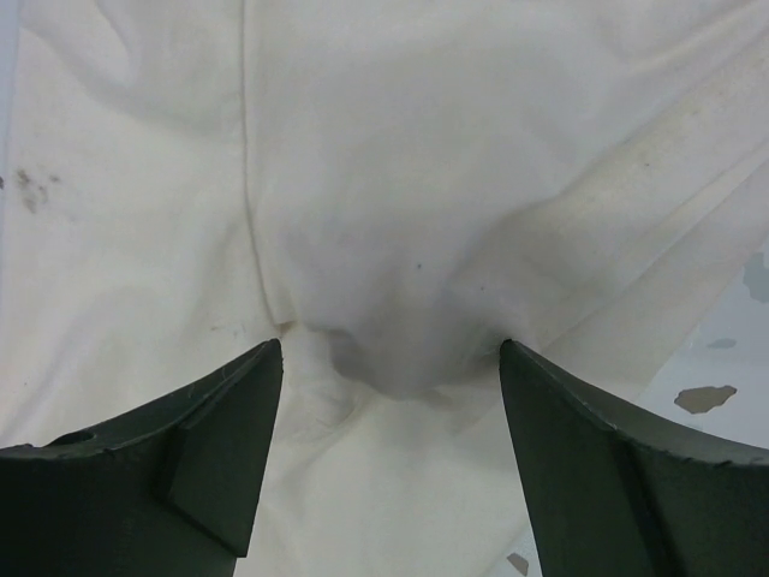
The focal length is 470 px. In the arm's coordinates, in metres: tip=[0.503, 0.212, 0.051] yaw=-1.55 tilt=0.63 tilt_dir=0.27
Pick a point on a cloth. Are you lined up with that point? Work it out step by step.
Cloth: at (391, 186)
Where the gripper would land if lowered straight down: (399, 333)
Error right in the image ~ -0.003 m
Error up in the image ~ 0.050 m
Image right, in the arm's axes = (cos(yaw), sin(yaw)) = (cos(-1.55), sin(-1.55)) = (0.021, -1.000)
Image up, in the arm's axes = (-sin(yaw), cos(yaw)) = (1.000, 0.021)
Move = error right * image right + error up * image up = -0.003 * (0.021, -1.000) + 0.050 * (1.000, 0.021) = (0.050, 0.004) m
Target = tip + move = (0.503, 0.212) + (0.050, 0.004) = (0.553, 0.216) m
Distance to move = sqrt(0.050**2 + 0.004**2) = 0.050 m
Lined up (within 0.02 m)? 0.050 >= 0.02, so no
